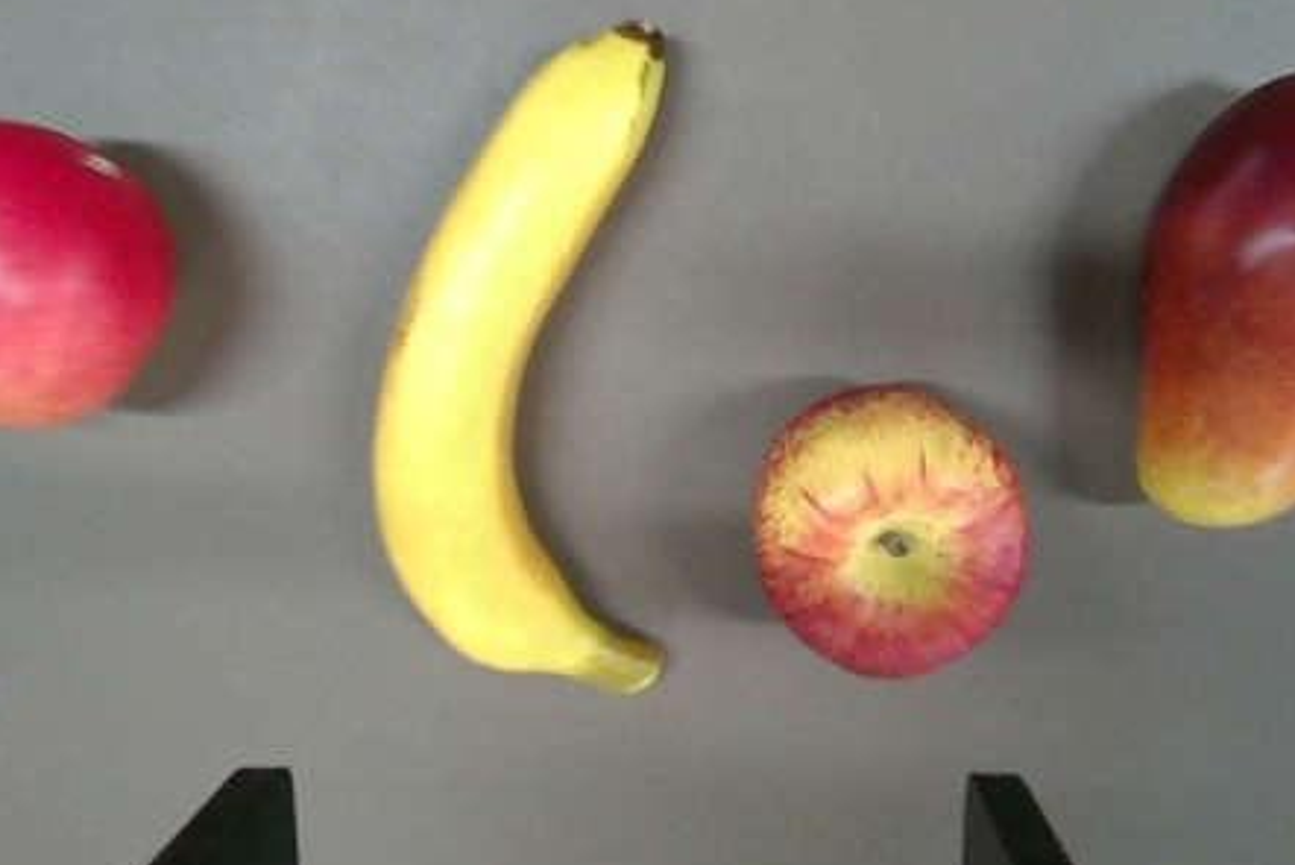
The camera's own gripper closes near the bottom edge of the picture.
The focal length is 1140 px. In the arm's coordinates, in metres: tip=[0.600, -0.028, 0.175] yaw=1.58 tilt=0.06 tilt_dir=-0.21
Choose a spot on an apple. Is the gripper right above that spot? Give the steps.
Apple: at (895, 529)
Spot straight below the gripper: (675, 522)
Error right in the image ≈ 0.057 m
Error up in the image ≈ 0.011 m
Image right, in the arm's axes = (cos(yaw), sin(yaw)) = (cos(1.58), sin(1.58)) = (-0.009, 1.000)
Image up, in the arm's axes = (-sin(yaw), cos(yaw)) = (-1.000, -0.009)
Move = error right × image right + error up × image up = 0.057 × (-0.009, 1.000) + 0.011 × (-1.000, -0.009) = (-0.012, 0.057) m
Goal = tip + move = (0.600, -0.028) + (-0.012, 0.057) = (0.588, 0.029) m
Length of the move = √((-0.012)² + 0.057²) = 0.058 m
Lined up (within 0.02 m)? 0.058 ≥ 0.02, so no
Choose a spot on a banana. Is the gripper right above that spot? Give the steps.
Banana: at (493, 379)
Spot straight below the gripper: (675, 522)
Error right in the image ≈ -0.047 m
Error up in the image ≈ 0.048 m
Image right, in the arm's axes = (cos(yaw), sin(yaw)) = (cos(1.58), sin(1.58)) = (-0.009, 1.000)
Image up, in the arm's axes = (-sin(yaw), cos(yaw)) = (-1.000, -0.009)
Move = error right × image right + error up × image up = -0.047 × (-0.009, 1.000) + 0.048 × (-1.000, -0.009) = (-0.048, -0.047) m
Goal = tip + move = (0.600, -0.028) + (-0.048, -0.047) = (0.552, -0.075) m
Length of the move = √((-0.048)² + (-0.047)²) = 0.067 m
Lined up (within 0.02 m)? 0.067 ≥ 0.02, so no
